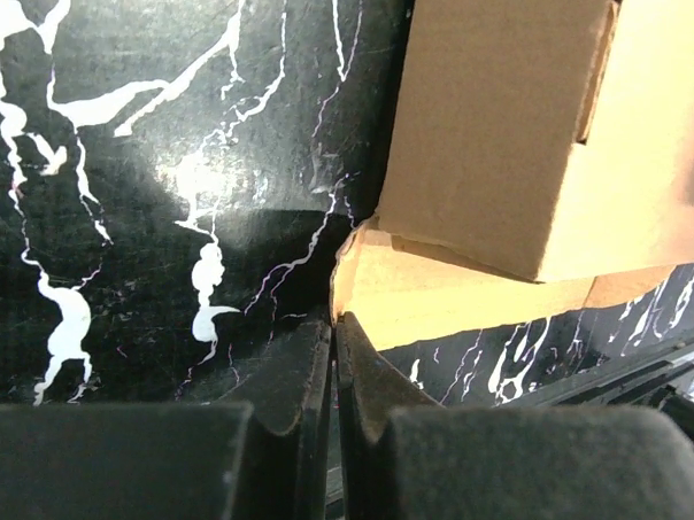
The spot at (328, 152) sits 13.6 cm from the camera.
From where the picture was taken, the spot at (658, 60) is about 11.4 cm away.
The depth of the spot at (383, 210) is 14.8 cm.
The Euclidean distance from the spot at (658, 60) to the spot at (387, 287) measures 9.7 cm.
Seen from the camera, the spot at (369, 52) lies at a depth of 13.2 cm.
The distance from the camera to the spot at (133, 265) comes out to 11.5 cm.
